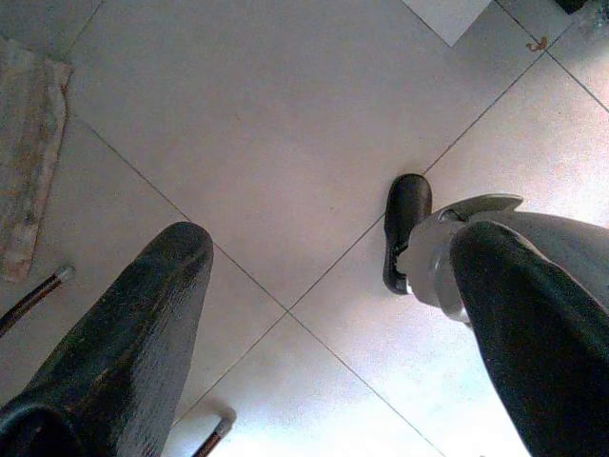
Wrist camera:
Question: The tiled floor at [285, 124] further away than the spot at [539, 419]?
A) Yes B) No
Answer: A

